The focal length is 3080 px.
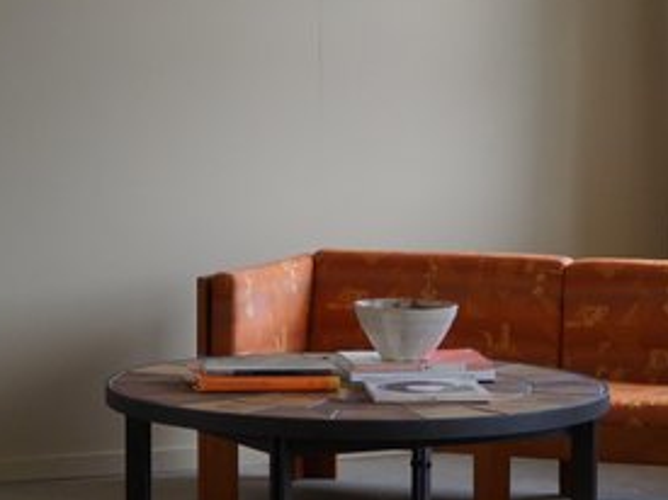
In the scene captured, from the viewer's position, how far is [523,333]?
360 inches

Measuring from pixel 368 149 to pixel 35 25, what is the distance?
125cm

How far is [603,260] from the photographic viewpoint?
913cm

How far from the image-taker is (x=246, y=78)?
9.84 meters

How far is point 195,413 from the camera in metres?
6.89

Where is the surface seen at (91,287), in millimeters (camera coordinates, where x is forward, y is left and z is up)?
(9626, 758, -117)

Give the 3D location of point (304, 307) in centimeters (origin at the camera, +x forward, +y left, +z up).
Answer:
(935, 9, -17)

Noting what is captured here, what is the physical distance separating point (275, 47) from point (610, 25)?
1.28 metres

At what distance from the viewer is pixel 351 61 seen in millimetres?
10014

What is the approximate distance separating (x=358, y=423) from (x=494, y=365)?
3.59 ft

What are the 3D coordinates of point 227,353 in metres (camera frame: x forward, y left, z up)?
(8.75, 0.30, -0.29)

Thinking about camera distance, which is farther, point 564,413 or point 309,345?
point 309,345

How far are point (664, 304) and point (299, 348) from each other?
1128 mm

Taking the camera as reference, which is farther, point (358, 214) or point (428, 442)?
point (358, 214)

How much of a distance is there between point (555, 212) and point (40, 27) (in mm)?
1998

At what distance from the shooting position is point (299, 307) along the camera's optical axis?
366 inches

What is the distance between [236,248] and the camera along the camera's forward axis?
9.87 meters

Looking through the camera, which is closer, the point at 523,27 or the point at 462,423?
the point at 462,423

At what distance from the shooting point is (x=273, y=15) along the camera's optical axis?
9.86 metres

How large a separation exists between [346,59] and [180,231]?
2.64ft

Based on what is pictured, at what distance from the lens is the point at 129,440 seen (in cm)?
746
